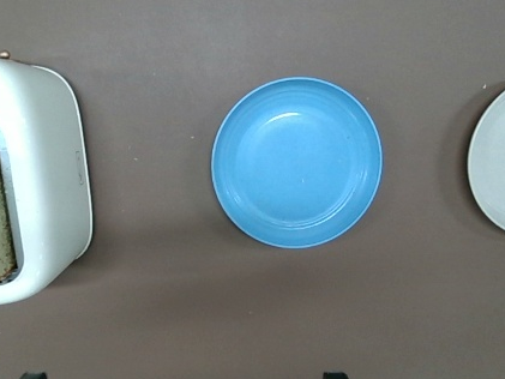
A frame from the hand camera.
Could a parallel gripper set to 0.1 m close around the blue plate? No.
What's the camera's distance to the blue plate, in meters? 0.553 m.
